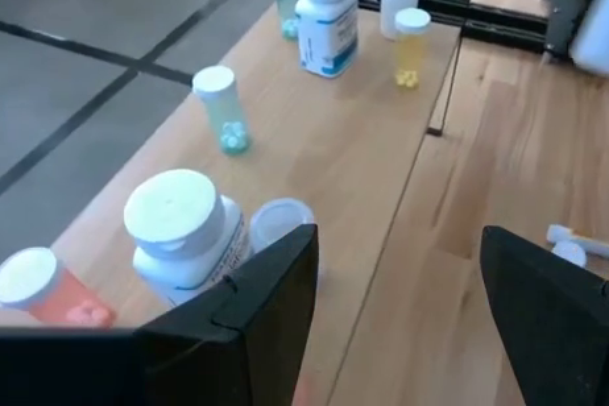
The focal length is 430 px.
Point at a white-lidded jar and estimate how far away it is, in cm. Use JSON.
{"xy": [327, 5], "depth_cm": 32.8}
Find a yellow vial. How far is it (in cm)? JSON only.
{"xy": [411, 17], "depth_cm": 32.1}
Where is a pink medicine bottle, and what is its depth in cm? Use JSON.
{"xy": [33, 286], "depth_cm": 18.5}
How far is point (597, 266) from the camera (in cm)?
41.8
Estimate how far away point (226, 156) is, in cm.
31.2
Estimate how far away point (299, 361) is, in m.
0.088
